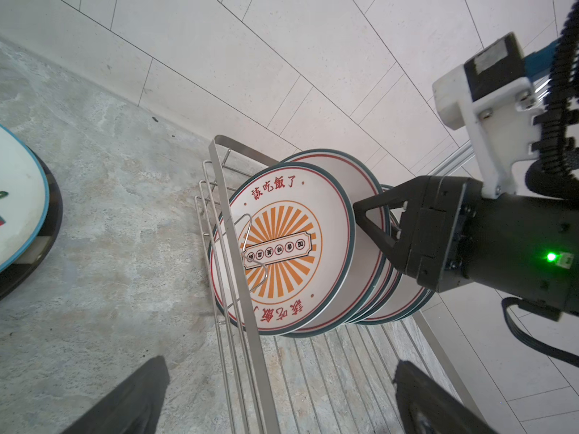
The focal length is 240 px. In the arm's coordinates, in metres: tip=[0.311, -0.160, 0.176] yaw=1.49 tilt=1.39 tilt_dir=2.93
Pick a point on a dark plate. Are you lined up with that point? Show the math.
Dark plate: pixel (5, 288)
Going straight down, the gripper lands: below the image
Offset right in the image ≈ -0.132 m
Offset up in the image ≈ 0.069 m
Image right, in the arm's axes = (cos(yaw), sin(yaw)) = (cos(1.49), sin(1.49)) = (0.081, 0.997)
Image up, in the arm's axes = (-sin(yaw), cos(yaw)) = (-0.997, 0.081)
Move = offset right * image right + offset up * image up = -0.132 * (0.081, 0.997) + 0.069 * (-0.997, 0.081) = (-0.079, -0.126) m
New position = tip + move = (0.311, -0.160) + (-0.079, -0.126) = (0.232, -0.286) m
Length of the move = sqrt((-0.079)^2 + (-0.126)^2) = 0.149 m
Lined up (within 0.02 m)? 0.149 >= 0.02, so no
